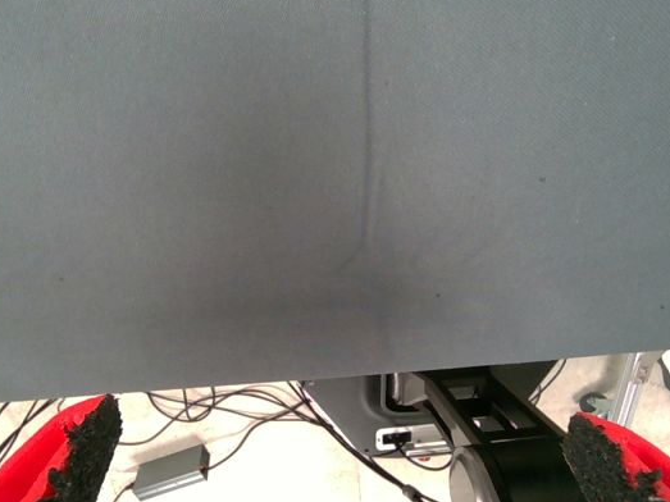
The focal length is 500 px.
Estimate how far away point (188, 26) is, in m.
0.17
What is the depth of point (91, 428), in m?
0.08
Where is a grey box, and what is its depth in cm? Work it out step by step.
Pixel: (165, 474)
Endpoints: (133, 484), (209, 460)
Apparent span = sqrt((209 - 133)^2 + (484 - 460)^2) = 80 px
Actual span: about 23.0 cm
Distance = focal length * actual span / apparent span = 500 * 23.0 / 80 = 143.8 cm
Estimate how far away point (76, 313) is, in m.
0.21
